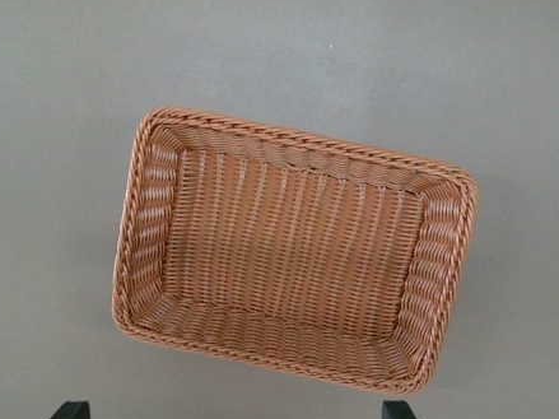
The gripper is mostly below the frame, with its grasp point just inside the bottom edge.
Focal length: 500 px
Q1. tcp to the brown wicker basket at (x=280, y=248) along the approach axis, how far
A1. 0.392 m

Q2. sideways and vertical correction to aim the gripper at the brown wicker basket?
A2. right by 0.023 m; up by 0.002 m

